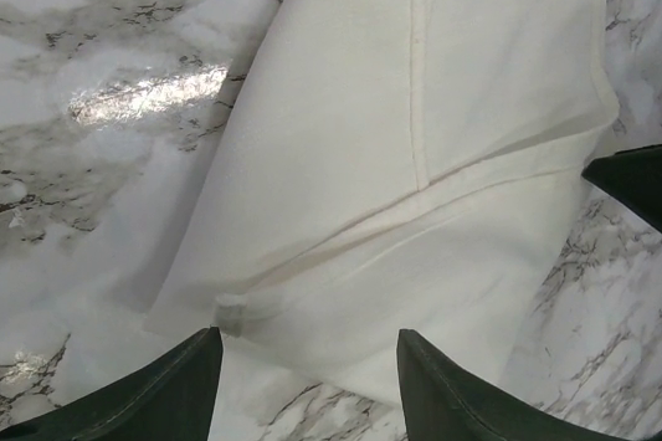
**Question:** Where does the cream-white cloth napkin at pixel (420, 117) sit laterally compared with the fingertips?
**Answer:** Right: 5.1 cm

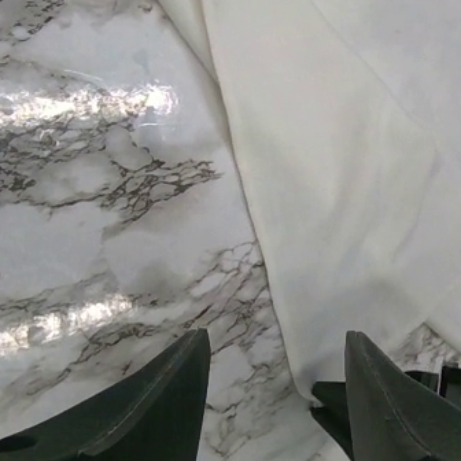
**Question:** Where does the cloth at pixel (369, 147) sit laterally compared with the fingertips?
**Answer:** Right: 5.7 cm

